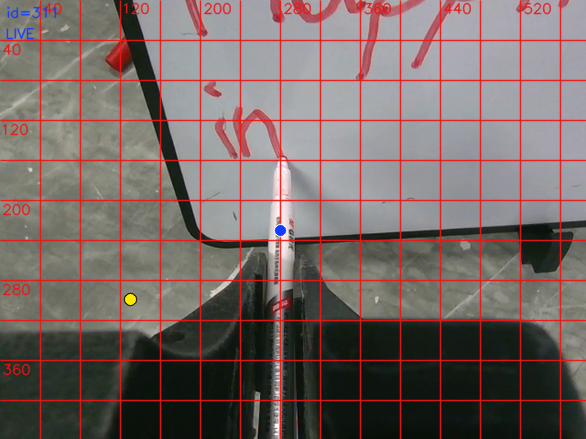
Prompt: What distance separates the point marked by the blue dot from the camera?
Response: Around 152 mm.

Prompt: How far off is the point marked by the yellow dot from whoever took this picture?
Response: Around 246 mm.

